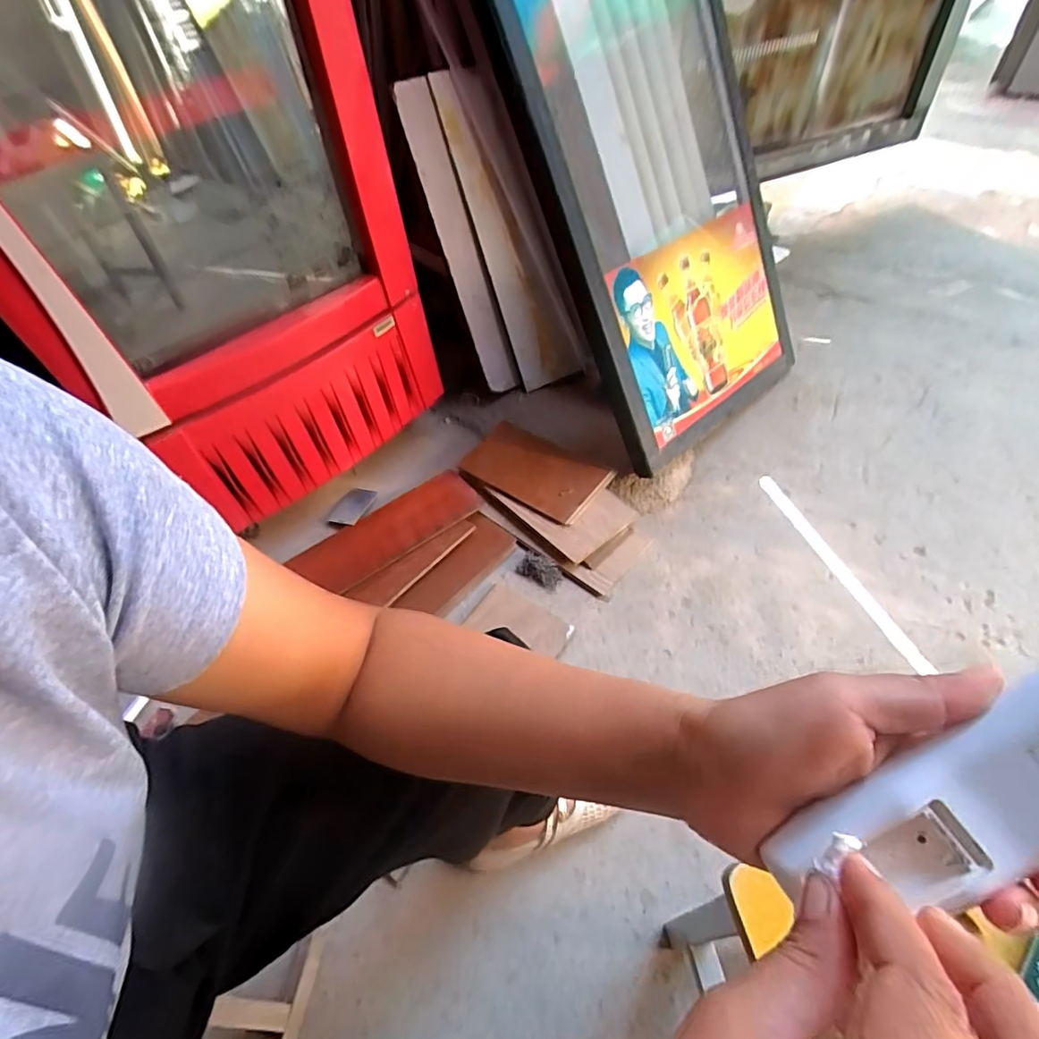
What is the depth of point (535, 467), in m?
1.123
